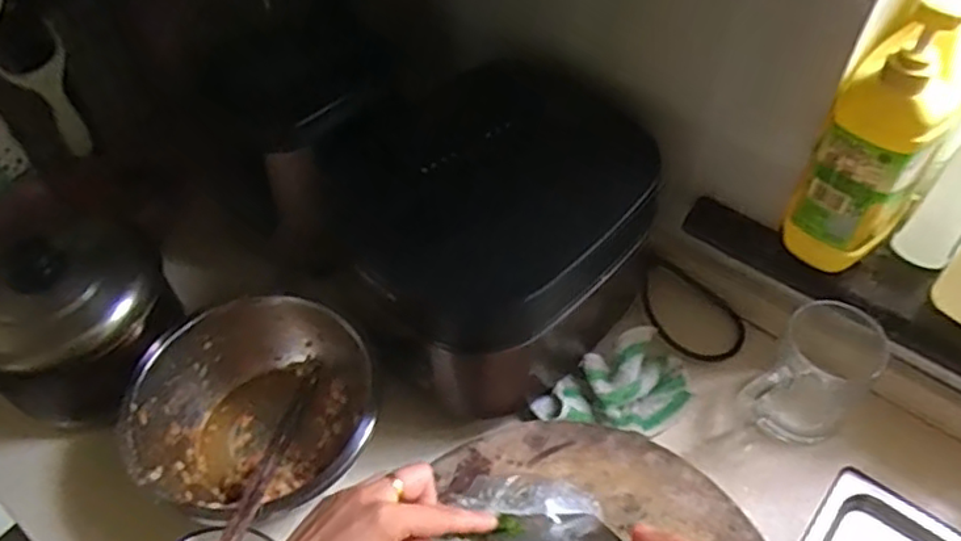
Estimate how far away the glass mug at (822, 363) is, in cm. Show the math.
Endpoints: (859, 309), (773, 436)
True size ~ 13.5 cm
Size in pixels = sqrt((859 - 773)**2 + (436 - 309)**2) = 153 px
Focal length ~ 730 px
Depth = focal length * true size / size in pixels = 730 * 13.5 / 153 = 64.4 cm
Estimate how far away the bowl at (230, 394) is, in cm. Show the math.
Endpoints: (121, 409), (376, 407)
True size ~ 22.6 cm
Size in pixels = sqrt((376 - 121)**2 + (409 - 407)**2) = 255 px
Depth = focal length * true size / size in pixels = 730 * 22.6 / 255 = 64.7 cm
